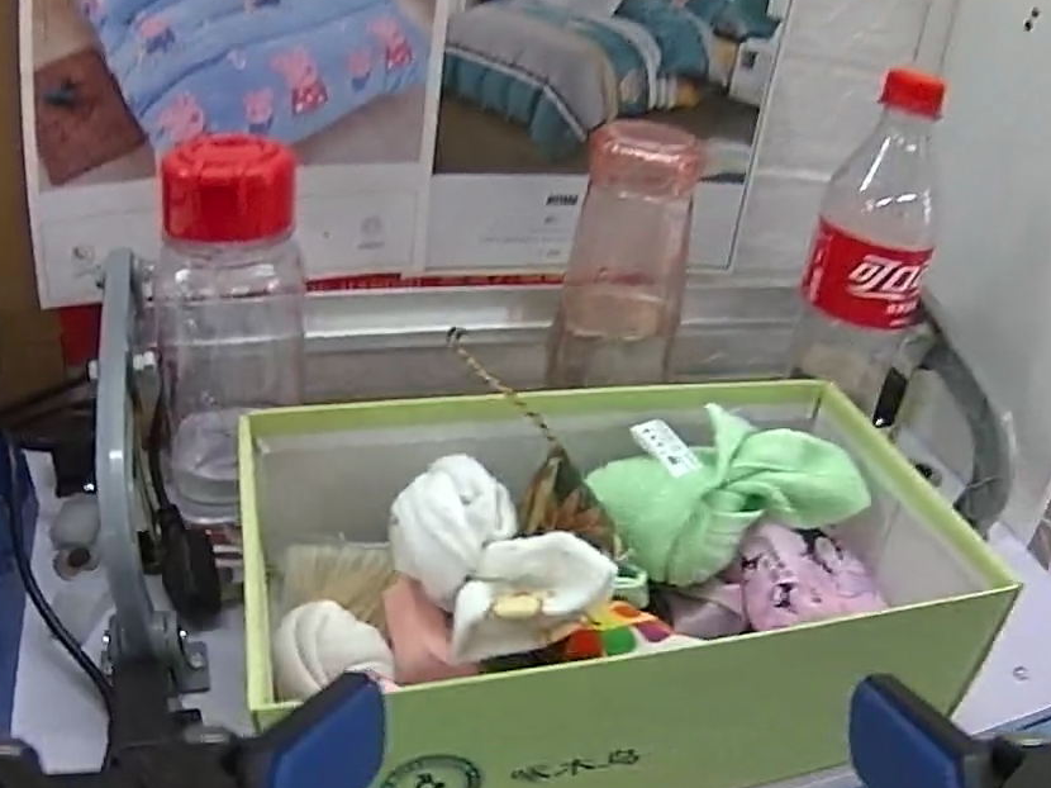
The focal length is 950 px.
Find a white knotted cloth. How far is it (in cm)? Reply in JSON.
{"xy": [450, 511], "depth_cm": 32.9}
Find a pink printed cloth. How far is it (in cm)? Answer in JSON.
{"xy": [799, 579], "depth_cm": 38.6}
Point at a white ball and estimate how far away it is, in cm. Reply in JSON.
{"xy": [327, 641], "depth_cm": 30.5}
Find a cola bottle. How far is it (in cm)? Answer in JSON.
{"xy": [875, 250], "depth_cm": 44.3}
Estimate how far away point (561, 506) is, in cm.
36.2
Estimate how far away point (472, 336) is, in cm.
46.0
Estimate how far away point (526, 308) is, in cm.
46.8
